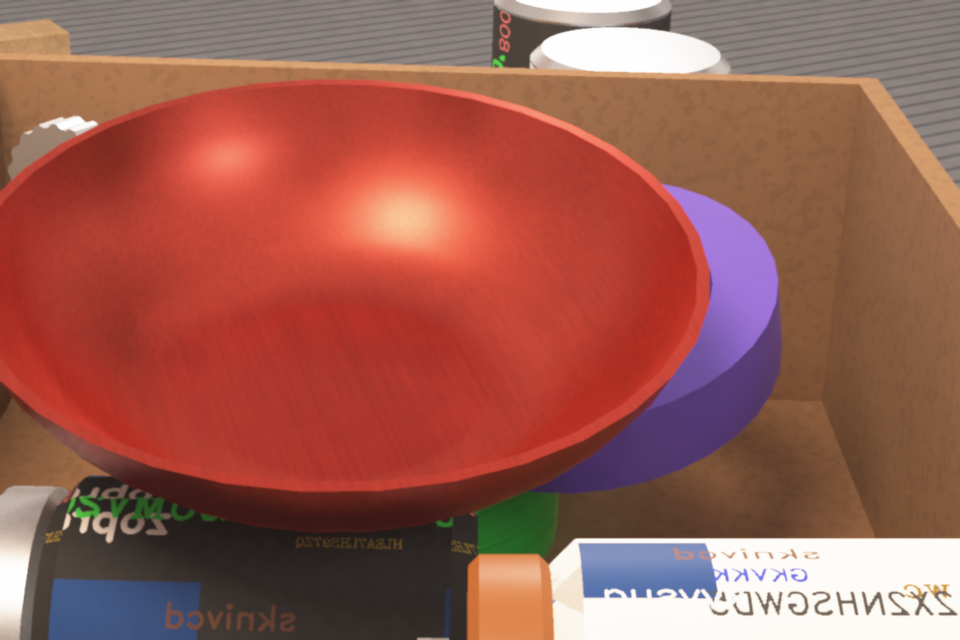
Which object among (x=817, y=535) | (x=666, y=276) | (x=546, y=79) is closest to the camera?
(x=666, y=276)

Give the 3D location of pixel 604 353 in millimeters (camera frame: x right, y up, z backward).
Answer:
(31, -8, -437)

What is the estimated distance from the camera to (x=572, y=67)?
636 millimetres

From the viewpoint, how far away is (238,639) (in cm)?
39.0

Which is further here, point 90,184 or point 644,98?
point 644,98

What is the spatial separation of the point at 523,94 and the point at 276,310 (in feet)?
0.521

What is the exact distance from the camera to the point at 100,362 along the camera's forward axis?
0.433 meters

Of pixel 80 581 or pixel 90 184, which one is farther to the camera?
pixel 90 184

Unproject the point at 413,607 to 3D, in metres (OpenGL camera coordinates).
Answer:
(-0.015, -0.063, -0.392)

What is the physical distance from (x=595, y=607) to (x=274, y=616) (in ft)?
0.357

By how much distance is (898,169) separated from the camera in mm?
534

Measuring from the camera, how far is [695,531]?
21.66 inches

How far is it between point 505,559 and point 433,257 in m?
0.168

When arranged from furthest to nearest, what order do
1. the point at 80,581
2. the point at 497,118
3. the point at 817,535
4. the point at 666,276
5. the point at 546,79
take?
the point at 546,79, the point at 817,535, the point at 497,118, the point at 666,276, the point at 80,581

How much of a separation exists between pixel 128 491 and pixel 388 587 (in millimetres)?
67

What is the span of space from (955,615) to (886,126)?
10.77 inches

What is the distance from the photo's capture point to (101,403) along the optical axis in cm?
42.0

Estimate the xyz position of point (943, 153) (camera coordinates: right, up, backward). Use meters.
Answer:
(0.898, 0.323, -3.453)

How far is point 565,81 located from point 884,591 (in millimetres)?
311

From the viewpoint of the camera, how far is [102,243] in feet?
1.496

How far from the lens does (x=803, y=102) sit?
0.592 meters

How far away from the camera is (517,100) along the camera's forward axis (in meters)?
0.592

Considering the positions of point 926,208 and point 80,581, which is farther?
point 926,208
